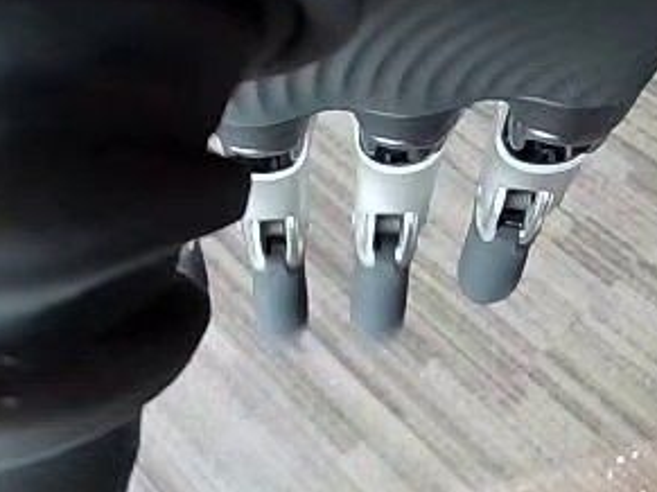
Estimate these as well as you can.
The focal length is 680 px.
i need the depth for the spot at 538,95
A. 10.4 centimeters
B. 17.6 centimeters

A

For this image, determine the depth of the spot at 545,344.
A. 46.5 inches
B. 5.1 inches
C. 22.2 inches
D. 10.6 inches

C

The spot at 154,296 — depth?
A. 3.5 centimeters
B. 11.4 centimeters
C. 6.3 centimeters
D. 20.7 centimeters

C

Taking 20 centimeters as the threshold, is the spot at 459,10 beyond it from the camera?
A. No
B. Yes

A

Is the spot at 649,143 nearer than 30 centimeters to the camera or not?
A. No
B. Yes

A

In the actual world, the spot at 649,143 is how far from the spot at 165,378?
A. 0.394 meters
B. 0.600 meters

B

